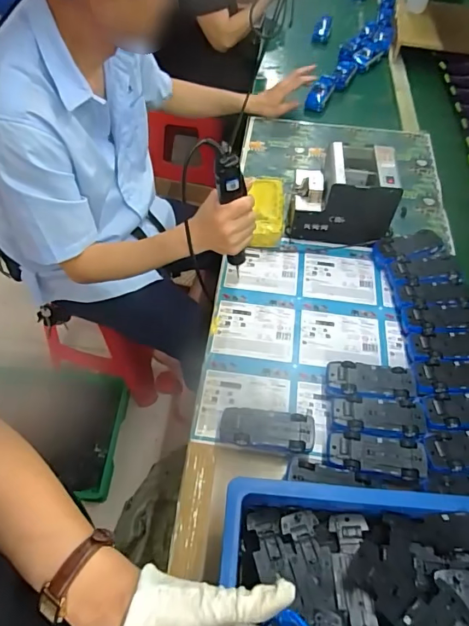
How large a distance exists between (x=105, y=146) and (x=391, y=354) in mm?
654

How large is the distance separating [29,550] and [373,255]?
0.716 metres

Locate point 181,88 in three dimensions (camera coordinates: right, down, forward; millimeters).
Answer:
(-131, -558, 1074)

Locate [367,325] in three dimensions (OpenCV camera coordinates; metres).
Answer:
(0.228, 0.021, 0.742)

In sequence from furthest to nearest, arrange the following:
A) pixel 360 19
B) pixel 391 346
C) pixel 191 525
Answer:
pixel 360 19 > pixel 391 346 > pixel 191 525

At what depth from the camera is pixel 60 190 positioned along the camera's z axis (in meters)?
0.704

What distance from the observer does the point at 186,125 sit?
5.349 ft

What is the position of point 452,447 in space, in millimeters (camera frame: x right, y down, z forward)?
(294, 181, 584)

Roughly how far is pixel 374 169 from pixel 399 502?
57.1 centimetres

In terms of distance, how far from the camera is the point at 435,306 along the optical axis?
0.721m

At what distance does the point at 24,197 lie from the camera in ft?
2.229

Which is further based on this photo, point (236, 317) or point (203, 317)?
point (203, 317)

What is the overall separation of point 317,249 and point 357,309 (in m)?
0.152

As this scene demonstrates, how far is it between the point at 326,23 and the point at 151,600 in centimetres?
154.1

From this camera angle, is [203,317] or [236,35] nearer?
[203,317]

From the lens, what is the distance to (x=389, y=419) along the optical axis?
1.975ft

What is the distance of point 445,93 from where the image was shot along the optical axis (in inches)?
45.93

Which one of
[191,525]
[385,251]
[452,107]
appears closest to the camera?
[191,525]

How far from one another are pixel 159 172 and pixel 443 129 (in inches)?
42.46

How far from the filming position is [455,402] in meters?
0.622

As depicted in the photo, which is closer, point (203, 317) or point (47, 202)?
point (47, 202)

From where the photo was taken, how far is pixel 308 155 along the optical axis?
1.020 meters

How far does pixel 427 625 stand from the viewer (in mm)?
423
